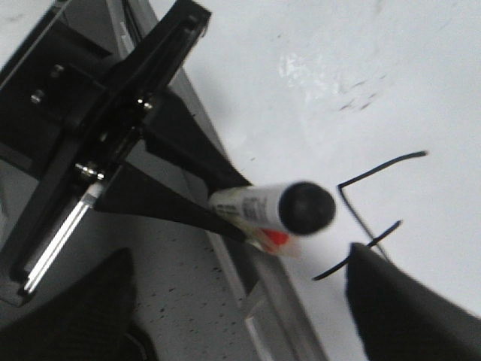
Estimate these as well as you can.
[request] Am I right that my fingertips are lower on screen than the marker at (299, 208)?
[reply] yes
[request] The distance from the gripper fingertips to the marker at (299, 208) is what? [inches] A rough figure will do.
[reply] 1
